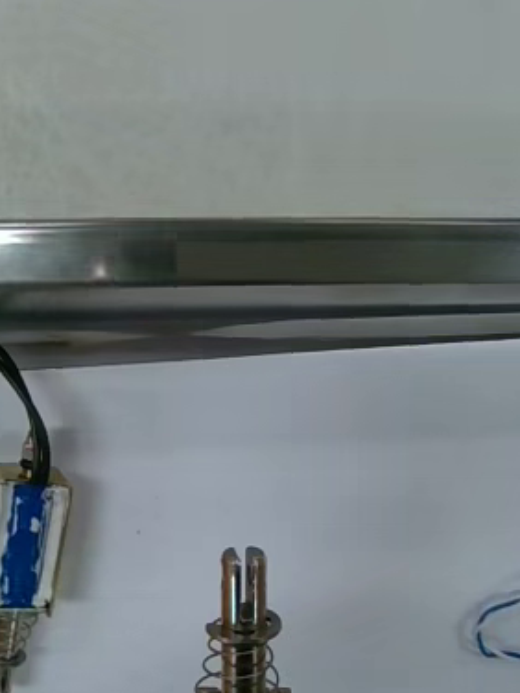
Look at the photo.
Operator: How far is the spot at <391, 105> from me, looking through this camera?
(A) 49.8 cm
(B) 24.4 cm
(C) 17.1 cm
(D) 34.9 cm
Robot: C
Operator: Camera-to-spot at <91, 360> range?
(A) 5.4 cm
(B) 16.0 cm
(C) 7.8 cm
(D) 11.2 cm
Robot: B
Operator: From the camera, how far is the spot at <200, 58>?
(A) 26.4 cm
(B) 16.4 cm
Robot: B
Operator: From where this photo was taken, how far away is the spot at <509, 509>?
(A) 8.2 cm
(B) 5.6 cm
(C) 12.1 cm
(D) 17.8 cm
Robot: D
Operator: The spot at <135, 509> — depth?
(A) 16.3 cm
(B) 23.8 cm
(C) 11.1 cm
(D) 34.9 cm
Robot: A
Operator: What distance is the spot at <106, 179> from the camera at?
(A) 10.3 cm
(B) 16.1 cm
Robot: B
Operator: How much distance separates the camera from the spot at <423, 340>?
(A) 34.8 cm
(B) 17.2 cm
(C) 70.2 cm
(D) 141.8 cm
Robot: B
